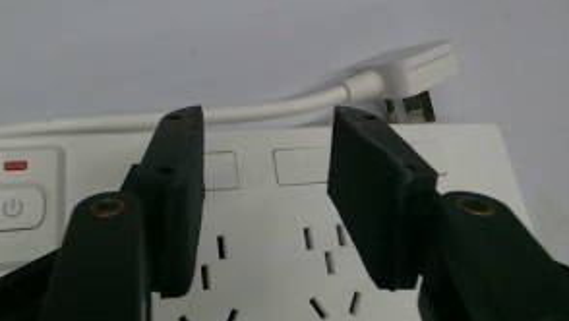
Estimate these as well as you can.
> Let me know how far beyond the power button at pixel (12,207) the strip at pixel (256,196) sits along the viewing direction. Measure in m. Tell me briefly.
Close to 0.029 m.
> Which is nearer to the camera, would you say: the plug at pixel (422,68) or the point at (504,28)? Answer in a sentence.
The plug at pixel (422,68) is closer.
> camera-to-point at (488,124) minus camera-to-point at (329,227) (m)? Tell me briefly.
0.038 m.
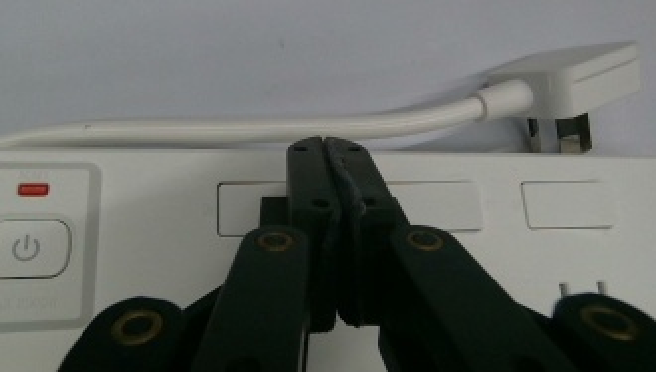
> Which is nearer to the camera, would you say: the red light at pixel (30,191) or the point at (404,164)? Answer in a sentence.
The red light at pixel (30,191) is closer.
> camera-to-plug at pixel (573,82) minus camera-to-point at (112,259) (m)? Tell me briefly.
0.034 m.
